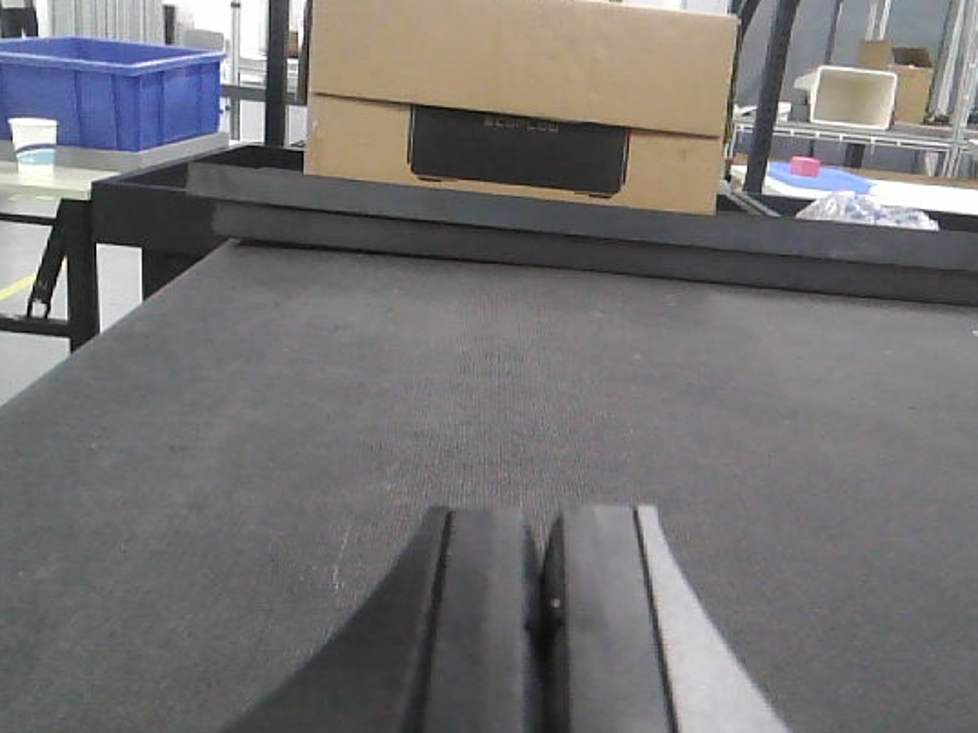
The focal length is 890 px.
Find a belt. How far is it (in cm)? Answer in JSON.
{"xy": [691, 406], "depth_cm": 65.0}
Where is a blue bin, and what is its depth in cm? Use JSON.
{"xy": [91, 91], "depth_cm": 148.6}
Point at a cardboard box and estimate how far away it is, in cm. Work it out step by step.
Pixel: (518, 88)
Endpoints: (303, 70), (726, 116)
Size in pixels = sqrt((726 - 303)**2 + (116 - 70)**2) = 425 px
Actual size ~ 46.2 cm
Depth = focal length * actual size / size in pixels = 890 * 46.2 / 425 = 96.7 cm
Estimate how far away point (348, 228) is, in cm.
97.6
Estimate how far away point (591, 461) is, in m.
0.551
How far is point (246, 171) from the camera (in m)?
0.953
